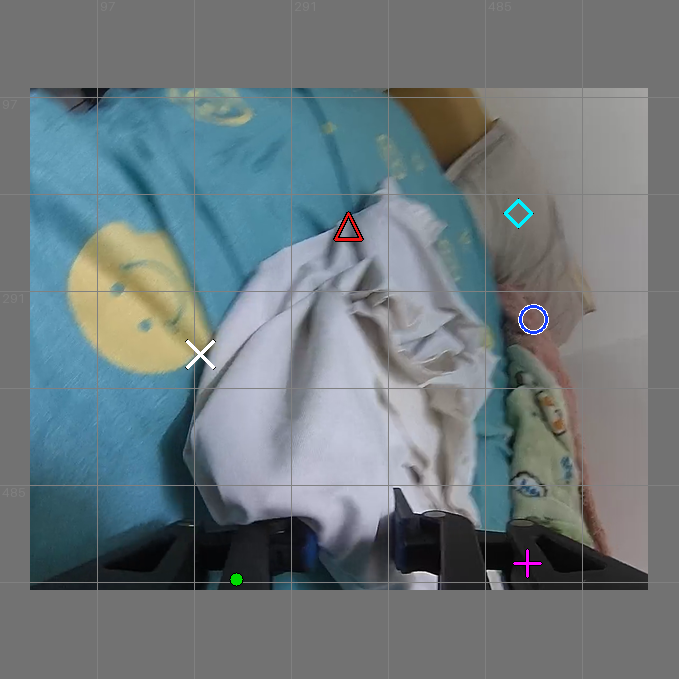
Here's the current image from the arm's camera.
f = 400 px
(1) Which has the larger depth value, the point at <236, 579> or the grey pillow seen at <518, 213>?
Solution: The grey pillow seen at <518, 213>
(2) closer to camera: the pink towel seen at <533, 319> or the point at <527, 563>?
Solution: The point at <527, 563>
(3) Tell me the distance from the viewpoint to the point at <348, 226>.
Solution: Approx. 29.1 cm
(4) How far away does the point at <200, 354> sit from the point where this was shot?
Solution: Approx. 16.9 cm
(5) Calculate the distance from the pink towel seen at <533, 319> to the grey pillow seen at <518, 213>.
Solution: Approx. 28.9 cm
